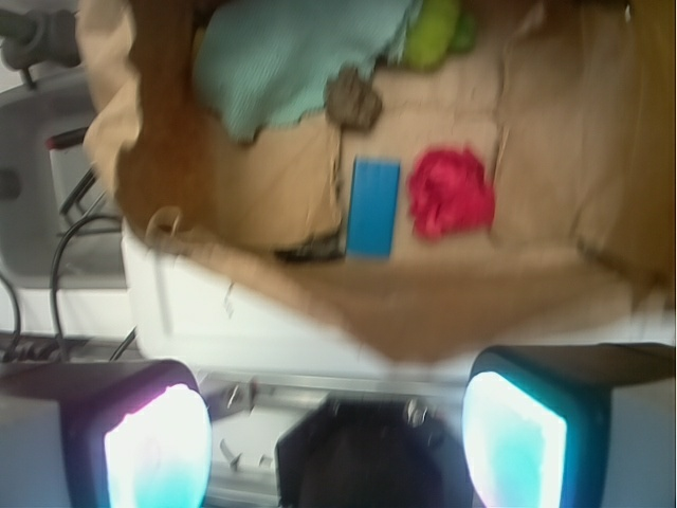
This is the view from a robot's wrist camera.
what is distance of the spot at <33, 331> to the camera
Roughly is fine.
0.32 metres
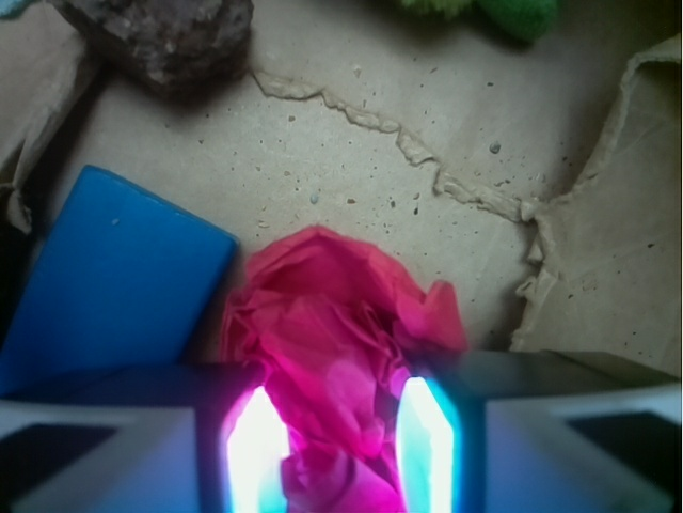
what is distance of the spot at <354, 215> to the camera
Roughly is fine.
0.08 metres
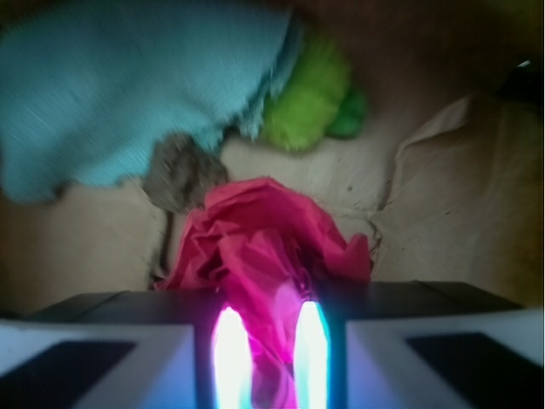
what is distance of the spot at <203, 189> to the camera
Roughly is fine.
0.12 metres
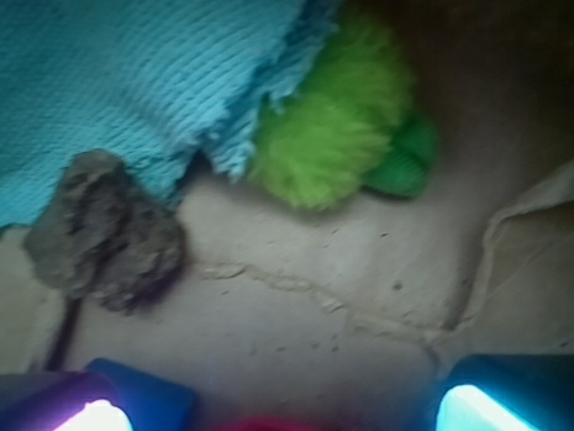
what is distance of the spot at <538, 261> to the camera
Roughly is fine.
0.11 metres
